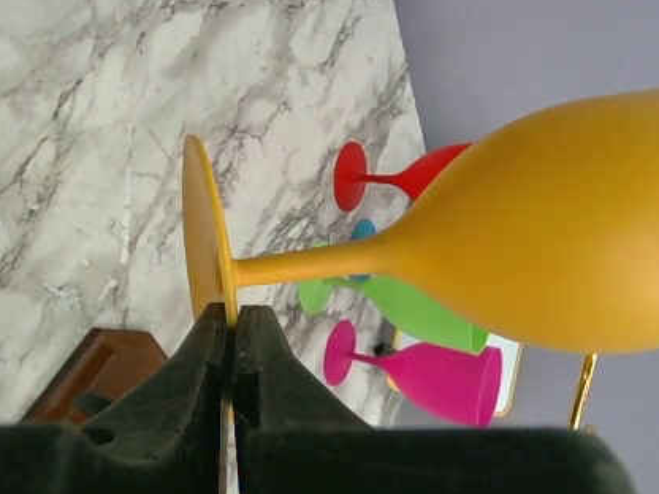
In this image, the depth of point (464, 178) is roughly 17.8 centimetres.
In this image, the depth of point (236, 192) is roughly 49.2 centimetres.
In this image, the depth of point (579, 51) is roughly 72.1 centimetres.
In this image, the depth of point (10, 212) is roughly 31.4 centimetres.
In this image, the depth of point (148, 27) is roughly 38.4 centimetres.
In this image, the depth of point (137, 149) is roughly 39.1 centimetres.
